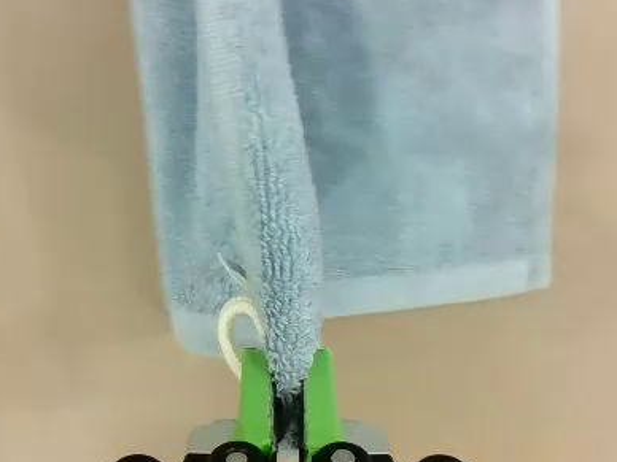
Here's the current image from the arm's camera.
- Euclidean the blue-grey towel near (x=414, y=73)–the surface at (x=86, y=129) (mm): 144
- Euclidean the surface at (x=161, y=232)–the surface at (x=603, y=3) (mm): 241
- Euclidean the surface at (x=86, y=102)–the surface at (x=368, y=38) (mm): 123
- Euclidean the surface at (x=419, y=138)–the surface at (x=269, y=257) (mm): 133
